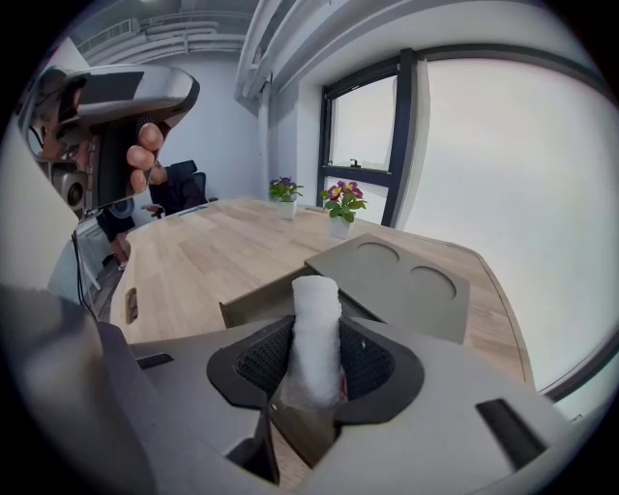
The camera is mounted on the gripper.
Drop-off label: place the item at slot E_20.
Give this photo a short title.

Gripper at a wooden table

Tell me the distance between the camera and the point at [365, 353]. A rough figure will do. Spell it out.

sixty-eight millimetres

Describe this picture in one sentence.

A gripper holds a white cylindrical item above a wooden table with a grey tray and two potted flowering plants, beside large frosted windows.

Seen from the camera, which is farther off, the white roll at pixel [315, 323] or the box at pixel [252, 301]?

the box

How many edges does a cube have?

A cube has twelve edges.

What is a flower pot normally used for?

It is used to hold soil and a growing plant.

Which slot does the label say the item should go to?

The item should go to slot E_20.

